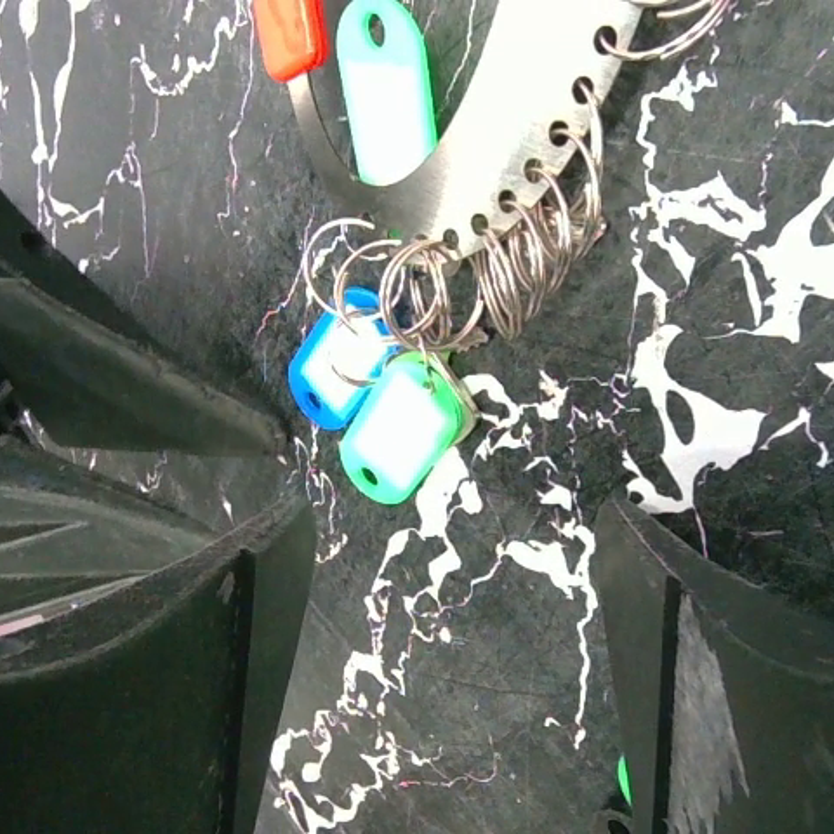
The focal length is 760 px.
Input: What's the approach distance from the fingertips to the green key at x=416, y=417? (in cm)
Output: 2.9 centimetres
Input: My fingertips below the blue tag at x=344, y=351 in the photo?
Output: yes
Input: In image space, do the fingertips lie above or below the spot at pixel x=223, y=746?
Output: above
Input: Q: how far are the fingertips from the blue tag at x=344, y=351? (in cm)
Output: 5.7 centimetres
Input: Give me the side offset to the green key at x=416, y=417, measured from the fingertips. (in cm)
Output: left: 0.9 centimetres
